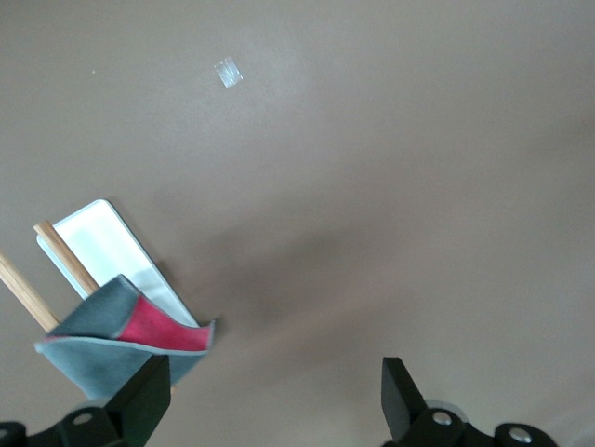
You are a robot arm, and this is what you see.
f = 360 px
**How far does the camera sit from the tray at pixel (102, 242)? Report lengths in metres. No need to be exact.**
0.48

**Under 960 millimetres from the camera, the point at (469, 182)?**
yes

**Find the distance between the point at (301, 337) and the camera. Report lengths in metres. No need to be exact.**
0.55

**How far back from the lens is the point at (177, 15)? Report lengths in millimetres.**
433

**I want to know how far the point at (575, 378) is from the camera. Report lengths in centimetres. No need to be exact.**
62

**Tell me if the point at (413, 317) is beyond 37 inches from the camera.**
no

